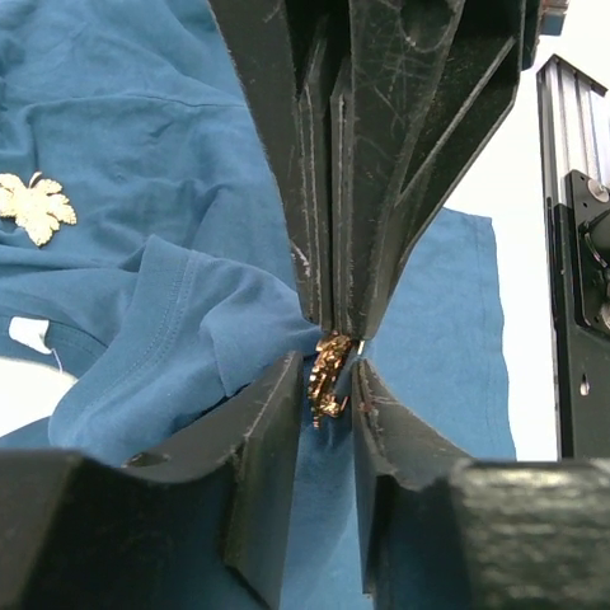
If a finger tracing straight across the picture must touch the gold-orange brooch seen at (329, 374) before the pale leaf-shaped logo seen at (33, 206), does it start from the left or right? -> right
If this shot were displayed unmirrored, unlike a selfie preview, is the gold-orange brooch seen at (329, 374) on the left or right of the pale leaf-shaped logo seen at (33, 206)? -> right
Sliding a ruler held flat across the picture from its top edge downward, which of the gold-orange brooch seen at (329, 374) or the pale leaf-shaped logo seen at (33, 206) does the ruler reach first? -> the pale leaf-shaped logo
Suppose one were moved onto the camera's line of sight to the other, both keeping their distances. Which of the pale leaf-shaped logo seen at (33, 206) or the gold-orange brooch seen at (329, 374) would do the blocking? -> the gold-orange brooch
